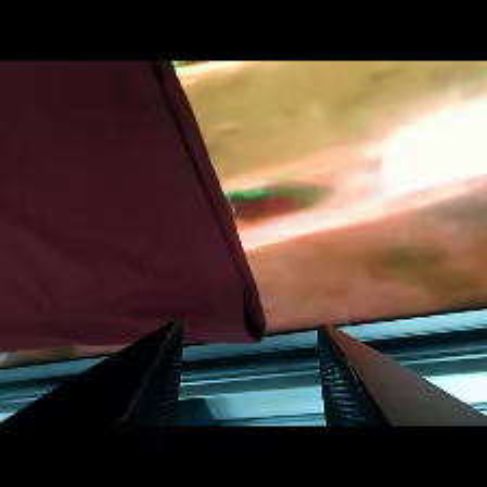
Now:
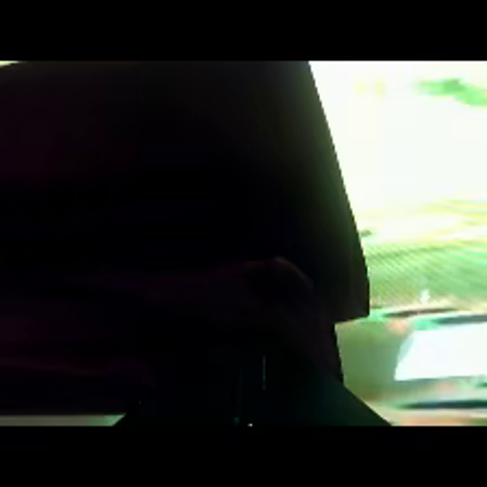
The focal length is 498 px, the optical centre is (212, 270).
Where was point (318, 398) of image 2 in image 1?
on the gripper
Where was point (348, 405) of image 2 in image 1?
on the gripper
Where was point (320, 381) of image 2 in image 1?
on the gripper
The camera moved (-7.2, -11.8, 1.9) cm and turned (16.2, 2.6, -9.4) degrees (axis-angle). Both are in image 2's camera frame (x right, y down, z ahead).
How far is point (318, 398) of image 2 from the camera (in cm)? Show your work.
In image 1: it moves with the camera, so can't triangulate
Estimated depth ≈ 11.4 cm
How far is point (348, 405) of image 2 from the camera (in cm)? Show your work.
In image 1: it moves with the camera, so can't triangulate
Estimated depth ≈ 11.3 cm
